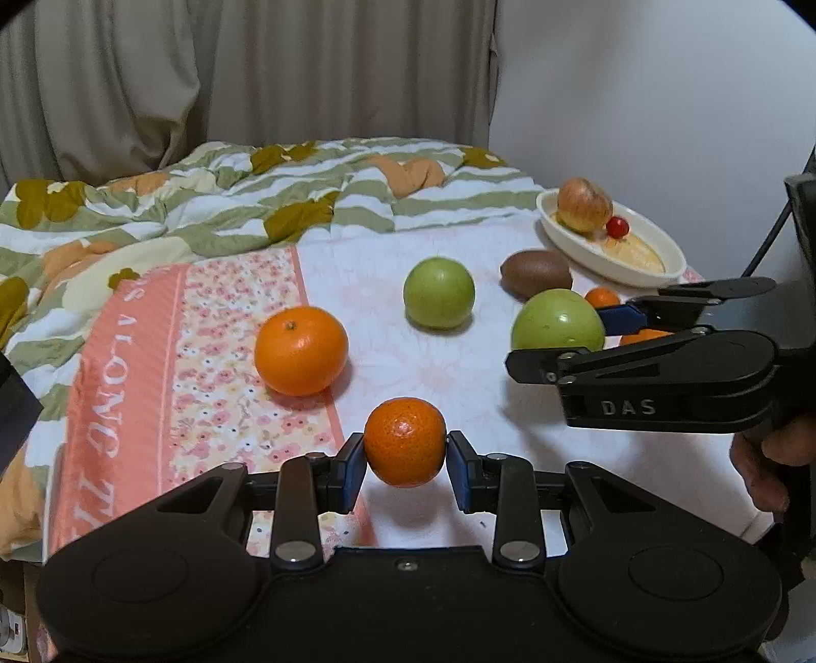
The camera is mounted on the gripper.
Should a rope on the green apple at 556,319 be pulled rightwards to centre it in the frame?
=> no
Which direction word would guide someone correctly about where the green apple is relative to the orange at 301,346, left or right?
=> right
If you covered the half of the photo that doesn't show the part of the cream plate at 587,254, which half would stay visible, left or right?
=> right
